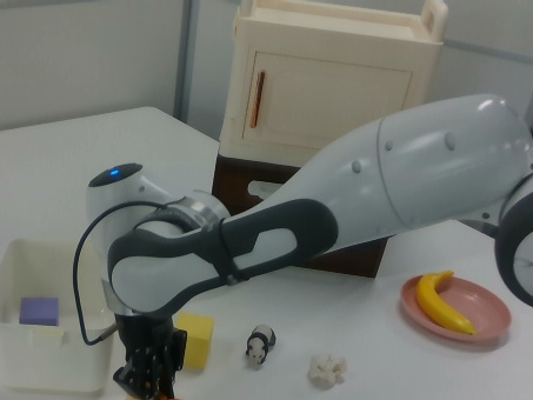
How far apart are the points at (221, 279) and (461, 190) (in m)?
0.233
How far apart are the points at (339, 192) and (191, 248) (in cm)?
15.2
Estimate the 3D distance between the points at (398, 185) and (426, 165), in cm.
2.9
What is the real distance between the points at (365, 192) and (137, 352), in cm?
40.2
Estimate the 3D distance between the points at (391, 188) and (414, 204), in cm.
2.4
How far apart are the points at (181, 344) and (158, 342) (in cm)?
8.6
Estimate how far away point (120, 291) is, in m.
0.753
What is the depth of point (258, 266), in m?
0.689
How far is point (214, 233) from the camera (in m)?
0.691
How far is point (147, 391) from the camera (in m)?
0.974
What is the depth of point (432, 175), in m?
0.611
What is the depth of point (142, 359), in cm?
94.4
